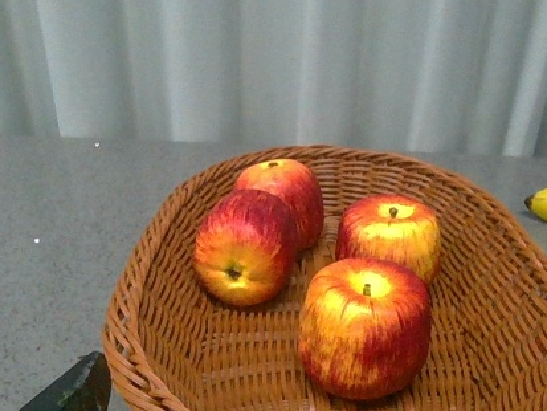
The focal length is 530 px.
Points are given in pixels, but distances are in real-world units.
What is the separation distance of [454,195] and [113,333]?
276 millimetres

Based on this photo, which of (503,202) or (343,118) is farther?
(343,118)

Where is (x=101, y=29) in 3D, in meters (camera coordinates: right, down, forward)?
(-0.212, -0.215, 0.668)

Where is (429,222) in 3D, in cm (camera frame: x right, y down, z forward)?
(9.9, 1.1, 33.4)

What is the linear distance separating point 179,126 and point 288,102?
14.5 centimetres

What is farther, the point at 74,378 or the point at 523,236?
the point at 523,236

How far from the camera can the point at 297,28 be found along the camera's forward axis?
25.35 inches

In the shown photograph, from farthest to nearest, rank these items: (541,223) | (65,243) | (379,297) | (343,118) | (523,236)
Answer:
(343,118) → (541,223) → (65,243) → (523,236) → (379,297)

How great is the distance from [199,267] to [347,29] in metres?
0.421

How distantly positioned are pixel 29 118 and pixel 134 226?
0.374m

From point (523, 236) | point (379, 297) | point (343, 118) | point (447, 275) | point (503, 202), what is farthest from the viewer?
point (343, 118)

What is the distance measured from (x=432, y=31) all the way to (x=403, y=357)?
1.583ft

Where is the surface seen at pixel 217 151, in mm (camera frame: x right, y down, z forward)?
(-69, -65, 662)

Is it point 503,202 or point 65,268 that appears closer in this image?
point 65,268

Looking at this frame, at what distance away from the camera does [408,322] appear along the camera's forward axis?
0.245 m

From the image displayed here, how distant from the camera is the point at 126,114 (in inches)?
28.43

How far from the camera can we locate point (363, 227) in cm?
32.9

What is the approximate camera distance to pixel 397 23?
63.9 centimetres

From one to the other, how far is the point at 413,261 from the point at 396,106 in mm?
400

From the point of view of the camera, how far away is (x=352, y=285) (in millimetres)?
259

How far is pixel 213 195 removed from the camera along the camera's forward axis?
40.7cm

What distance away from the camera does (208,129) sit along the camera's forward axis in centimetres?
70.4

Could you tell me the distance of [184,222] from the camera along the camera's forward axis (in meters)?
0.365
